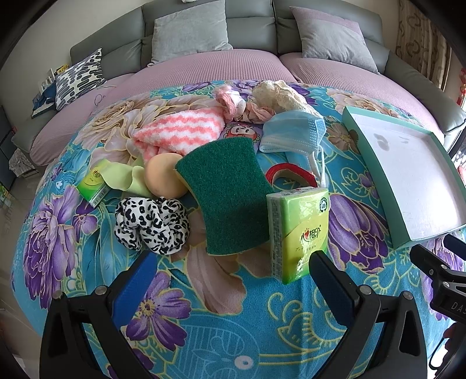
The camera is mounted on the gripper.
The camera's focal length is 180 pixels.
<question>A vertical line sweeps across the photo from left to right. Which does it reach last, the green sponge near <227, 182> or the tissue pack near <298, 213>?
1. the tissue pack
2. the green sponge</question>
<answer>1</answer>
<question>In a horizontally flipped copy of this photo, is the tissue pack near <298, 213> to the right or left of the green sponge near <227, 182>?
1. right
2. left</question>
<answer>2</answer>
